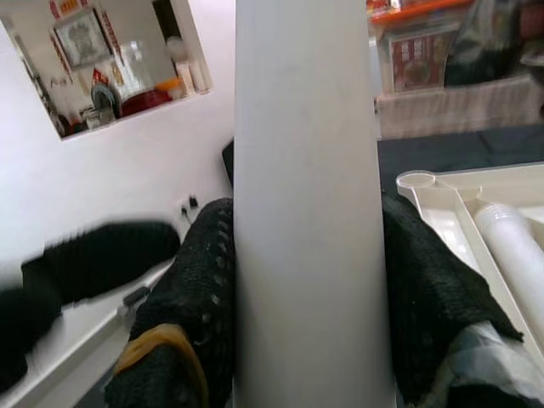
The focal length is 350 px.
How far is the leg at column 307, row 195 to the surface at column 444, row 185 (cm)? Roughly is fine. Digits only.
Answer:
44
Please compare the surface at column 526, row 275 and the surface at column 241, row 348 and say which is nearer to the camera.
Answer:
surface at column 241, row 348
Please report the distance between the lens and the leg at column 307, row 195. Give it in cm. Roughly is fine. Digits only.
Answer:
7
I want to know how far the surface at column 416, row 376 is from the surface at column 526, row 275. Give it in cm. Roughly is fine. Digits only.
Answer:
29
